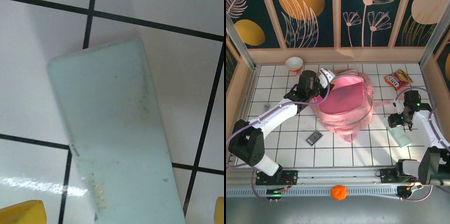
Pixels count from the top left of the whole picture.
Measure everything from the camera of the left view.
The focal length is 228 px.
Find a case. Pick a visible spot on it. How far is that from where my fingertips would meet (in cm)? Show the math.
Where the fingertips would meet: pixel (128, 210), depth ≈ 9.3 cm
Case: pixel (118, 148), depth ≈ 15.2 cm
Forward = object depth − fingertip depth = 15.2 − 9.3 = 5.9 cm
Right of the fingertips ≈ -0.5 cm
Down from the fingertips ≈ -2.0 cm
Distance = √(forward² + right² + down²) = √(5.9² + (-0.5)² + (-2.0)²) = 6.2 cm
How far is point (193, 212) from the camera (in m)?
0.189
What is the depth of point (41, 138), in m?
0.174
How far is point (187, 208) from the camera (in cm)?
18.8
